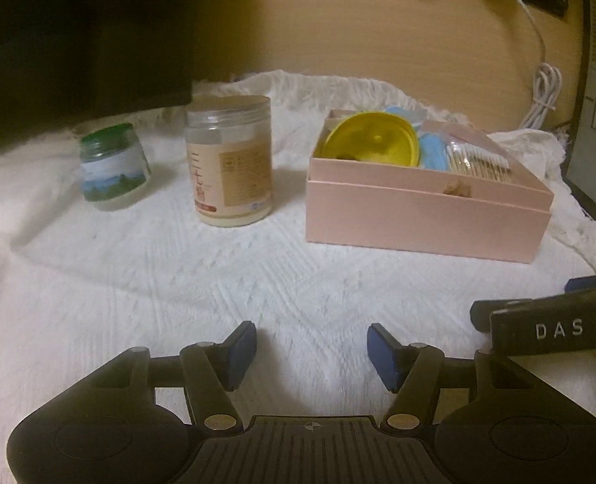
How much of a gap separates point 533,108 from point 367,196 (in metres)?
0.364

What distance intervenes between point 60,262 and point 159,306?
0.132 meters

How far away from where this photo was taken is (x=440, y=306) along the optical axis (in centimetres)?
17.9

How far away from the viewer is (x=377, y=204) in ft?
0.686

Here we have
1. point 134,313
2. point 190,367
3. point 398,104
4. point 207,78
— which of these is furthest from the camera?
point 207,78

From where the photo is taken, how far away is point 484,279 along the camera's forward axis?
0.651 feet

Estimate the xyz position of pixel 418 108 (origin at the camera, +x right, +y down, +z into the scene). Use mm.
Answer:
(162, -185, 371)

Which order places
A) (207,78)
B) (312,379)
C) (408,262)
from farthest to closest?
(207,78)
(408,262)
(312,379)

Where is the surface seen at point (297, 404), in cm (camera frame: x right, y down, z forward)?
(-0.1, 7.4, 12.7)

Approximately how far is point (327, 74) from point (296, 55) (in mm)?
57

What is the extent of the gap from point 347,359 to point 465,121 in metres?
0.418

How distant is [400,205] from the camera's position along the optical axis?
20.6 cm

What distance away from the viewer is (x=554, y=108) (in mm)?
298

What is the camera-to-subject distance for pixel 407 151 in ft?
0.801

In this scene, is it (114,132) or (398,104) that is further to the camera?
(398,104)

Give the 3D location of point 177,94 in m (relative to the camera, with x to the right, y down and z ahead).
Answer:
(-0.152, -0.187, 0.336)

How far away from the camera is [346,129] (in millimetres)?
255

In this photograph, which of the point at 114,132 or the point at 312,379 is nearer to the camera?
the point at 312,379

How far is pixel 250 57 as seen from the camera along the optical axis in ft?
1.389

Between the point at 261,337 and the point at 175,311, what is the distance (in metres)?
0.058

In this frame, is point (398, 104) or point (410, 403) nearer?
point (410, 403)

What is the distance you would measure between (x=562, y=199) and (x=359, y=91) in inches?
11.64

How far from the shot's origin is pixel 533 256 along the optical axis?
8.09 inches
